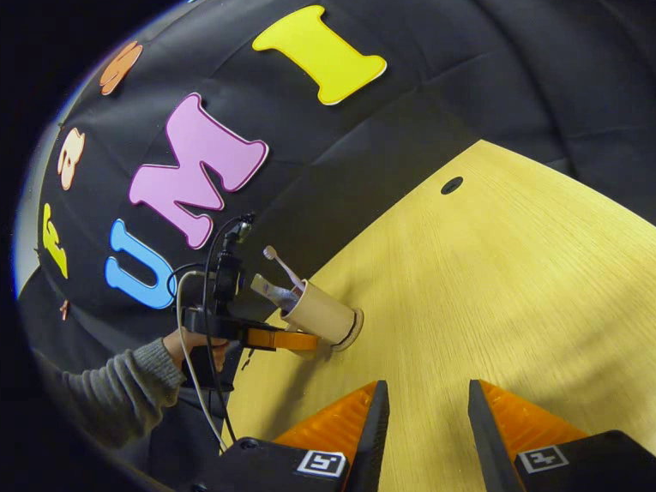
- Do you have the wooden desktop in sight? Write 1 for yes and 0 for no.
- 1
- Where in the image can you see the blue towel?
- not in view
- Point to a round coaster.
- 354,330
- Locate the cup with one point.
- 319,312
